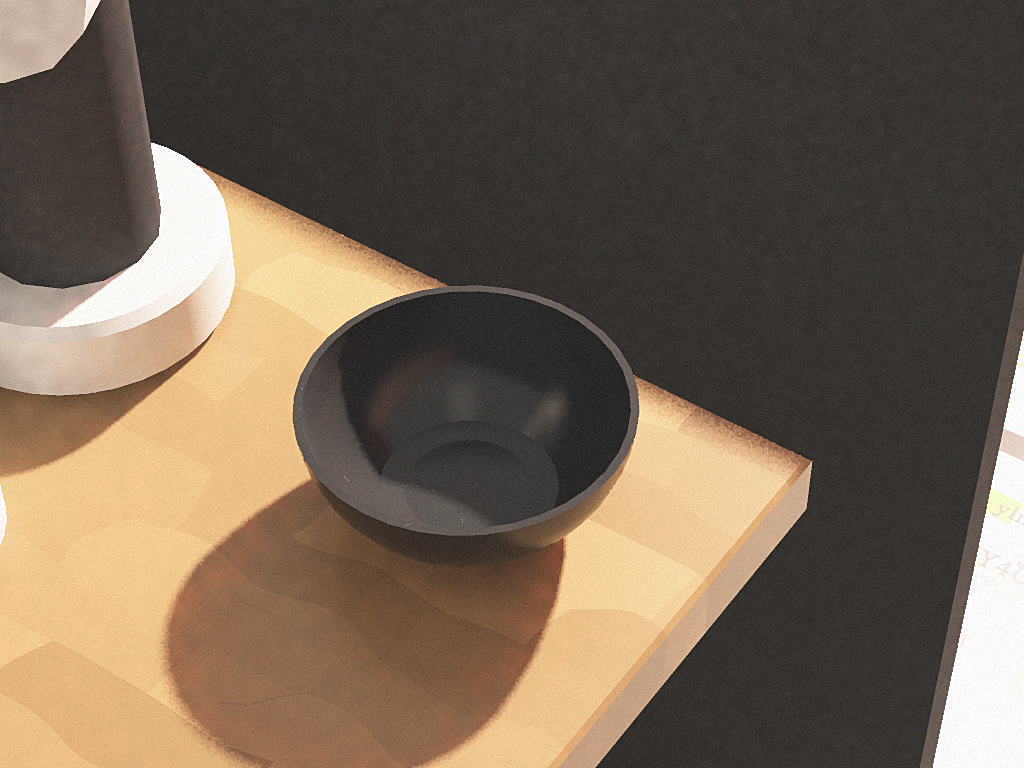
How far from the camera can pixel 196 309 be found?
0.852 m

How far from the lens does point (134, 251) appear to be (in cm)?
84.7

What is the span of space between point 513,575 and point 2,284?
0.221 m

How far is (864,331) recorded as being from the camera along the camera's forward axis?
99.6 centimetres

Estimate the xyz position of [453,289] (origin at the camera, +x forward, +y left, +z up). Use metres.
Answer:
(0.822, 0.021, 0.034)

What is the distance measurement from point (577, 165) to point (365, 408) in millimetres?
260

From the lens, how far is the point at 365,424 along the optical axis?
819 millimetres

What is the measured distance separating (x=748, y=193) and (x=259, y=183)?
31.8cm

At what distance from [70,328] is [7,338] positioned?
0.077 ft

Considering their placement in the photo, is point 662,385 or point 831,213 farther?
point 662,385

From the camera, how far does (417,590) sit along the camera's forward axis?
30.89 inches

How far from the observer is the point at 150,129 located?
4.040 feet

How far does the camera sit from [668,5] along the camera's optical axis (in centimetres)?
94.8

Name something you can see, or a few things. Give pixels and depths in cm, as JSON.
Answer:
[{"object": "bowl", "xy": [466, 423], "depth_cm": 83.3}]

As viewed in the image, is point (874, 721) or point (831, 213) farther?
point (874, 721)

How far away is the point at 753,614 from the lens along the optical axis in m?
1.172

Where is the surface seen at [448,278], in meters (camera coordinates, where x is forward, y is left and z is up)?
(1.153, 0.032, 0.053)

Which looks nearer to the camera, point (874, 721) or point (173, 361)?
point (173, 361)
